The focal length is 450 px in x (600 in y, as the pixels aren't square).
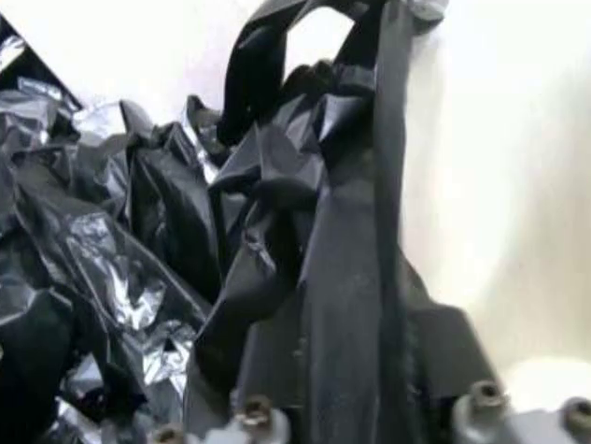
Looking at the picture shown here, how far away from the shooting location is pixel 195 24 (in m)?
0.558

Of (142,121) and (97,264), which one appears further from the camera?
(142,121)

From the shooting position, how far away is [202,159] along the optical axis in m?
0.522

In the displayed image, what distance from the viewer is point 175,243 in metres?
0.517

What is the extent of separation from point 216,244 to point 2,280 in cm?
26.3

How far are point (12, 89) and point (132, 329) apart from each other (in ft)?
1.376

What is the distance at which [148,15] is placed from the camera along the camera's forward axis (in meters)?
0.567

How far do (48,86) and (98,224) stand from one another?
1.164 ft

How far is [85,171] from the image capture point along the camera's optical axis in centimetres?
51.9

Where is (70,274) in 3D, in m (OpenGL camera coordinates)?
(-0.213, -0.038, -0.438)

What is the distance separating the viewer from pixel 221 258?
1.605ft

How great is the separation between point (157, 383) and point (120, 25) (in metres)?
0.350

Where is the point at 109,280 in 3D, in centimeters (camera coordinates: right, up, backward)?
(-17.5, -4.2, -43.6)

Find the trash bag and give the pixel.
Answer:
[346, 323]

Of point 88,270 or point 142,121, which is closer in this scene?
point 88,270

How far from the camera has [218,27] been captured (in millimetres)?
550

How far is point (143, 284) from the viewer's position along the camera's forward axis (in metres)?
0.436
